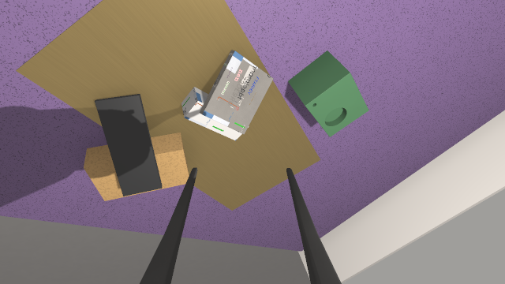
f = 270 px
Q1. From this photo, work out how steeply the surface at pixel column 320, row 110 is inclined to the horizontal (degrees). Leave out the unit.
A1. 0

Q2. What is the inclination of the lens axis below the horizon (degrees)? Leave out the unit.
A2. 42

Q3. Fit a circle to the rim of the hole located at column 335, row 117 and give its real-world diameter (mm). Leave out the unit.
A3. 36

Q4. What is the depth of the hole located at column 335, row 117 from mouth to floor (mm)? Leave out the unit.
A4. 11

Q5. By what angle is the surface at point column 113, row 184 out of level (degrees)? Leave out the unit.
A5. 0

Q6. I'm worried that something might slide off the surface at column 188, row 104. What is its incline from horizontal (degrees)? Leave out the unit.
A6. 89

